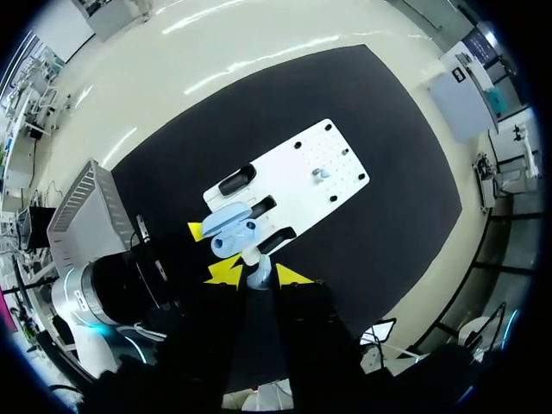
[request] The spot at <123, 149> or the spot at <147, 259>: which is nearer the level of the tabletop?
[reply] spot at <123, 149>
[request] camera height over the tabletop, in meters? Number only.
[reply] 0.322
